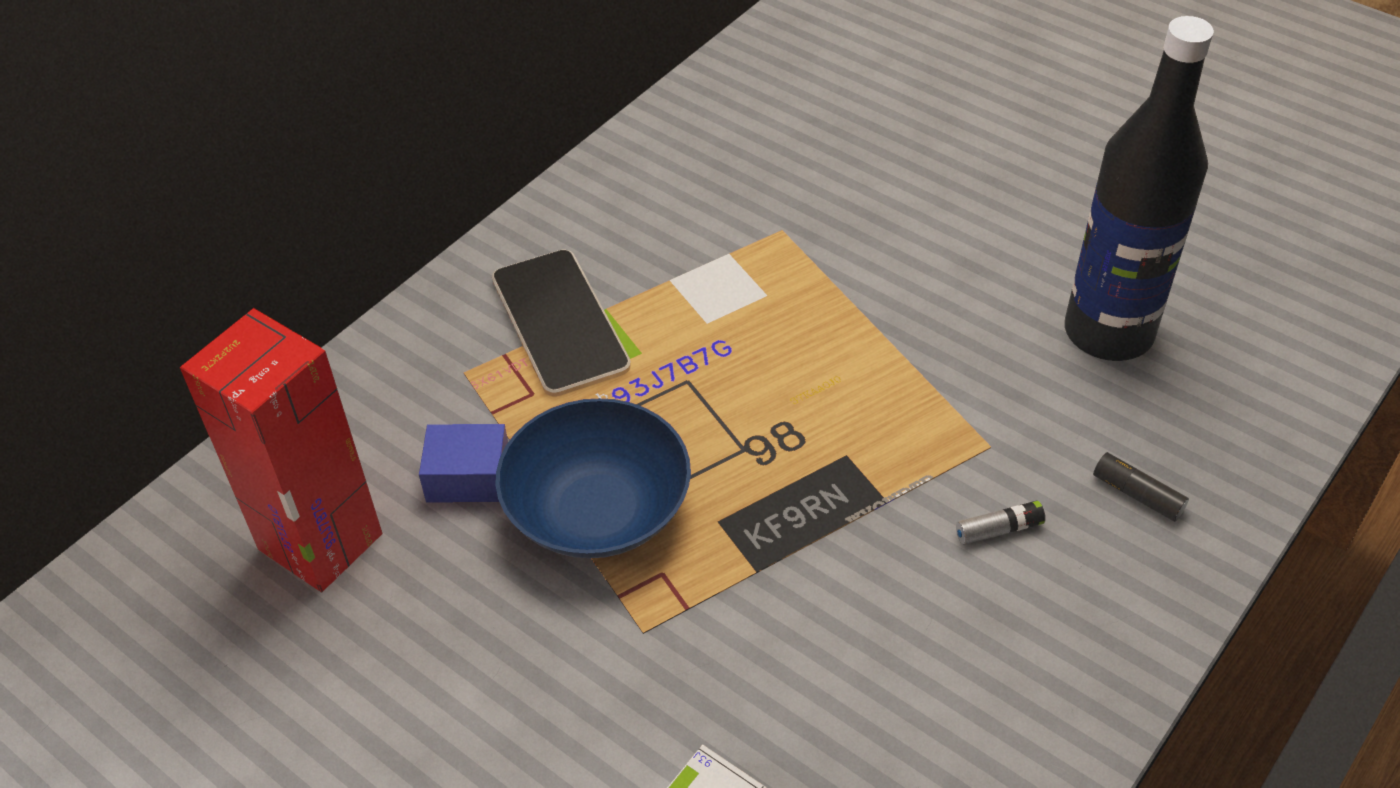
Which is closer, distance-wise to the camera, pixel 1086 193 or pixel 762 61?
pixel 1086 193

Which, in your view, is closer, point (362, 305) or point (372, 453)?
point (372, 453)

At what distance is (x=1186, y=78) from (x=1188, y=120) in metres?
0.04

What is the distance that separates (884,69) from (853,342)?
1.238 feet

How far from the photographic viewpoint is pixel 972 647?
1062 millimetres

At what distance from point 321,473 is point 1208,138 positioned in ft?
2.92

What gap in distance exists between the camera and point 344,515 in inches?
42.64

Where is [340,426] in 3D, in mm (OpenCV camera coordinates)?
(-248, 22, 1031)

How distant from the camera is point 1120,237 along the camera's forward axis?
3.742 feet

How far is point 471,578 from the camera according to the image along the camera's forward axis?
1109 mm

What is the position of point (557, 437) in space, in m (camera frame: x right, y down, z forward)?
(-0.111, 0.034, 1.162)

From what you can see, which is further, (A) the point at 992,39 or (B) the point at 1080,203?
(A) the point at 992,39

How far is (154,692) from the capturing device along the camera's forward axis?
105.2 cm

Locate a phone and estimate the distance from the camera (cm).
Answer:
[560,323], 126.4 cm

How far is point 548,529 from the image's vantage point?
112.5 centimetres

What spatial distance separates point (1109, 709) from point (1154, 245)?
1.160 ft

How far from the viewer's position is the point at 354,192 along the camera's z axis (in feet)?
5.08

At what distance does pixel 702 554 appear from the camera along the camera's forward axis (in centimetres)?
111.7
